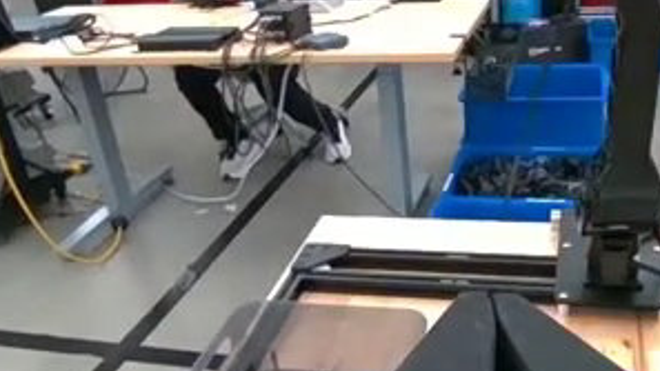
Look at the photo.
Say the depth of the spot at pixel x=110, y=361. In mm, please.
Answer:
2242mm.
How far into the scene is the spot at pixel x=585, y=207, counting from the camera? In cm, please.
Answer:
73.7cm.
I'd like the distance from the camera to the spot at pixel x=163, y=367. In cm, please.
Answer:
217.9cm.
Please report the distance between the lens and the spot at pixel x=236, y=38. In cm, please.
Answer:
231.9cm.
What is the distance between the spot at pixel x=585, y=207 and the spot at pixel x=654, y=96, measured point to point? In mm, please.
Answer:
152mm.
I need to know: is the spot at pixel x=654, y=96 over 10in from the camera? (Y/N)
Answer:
Y.
